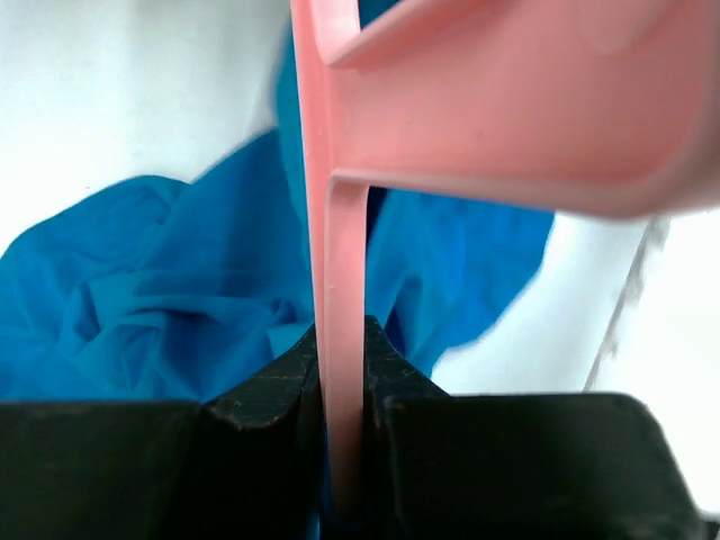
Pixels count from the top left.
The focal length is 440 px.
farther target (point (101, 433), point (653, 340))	Point (653, 340)
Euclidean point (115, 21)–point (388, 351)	0.313 m
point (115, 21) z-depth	0.290 m
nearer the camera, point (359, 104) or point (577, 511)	Point (577, 511)
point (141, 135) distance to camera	0.296 m
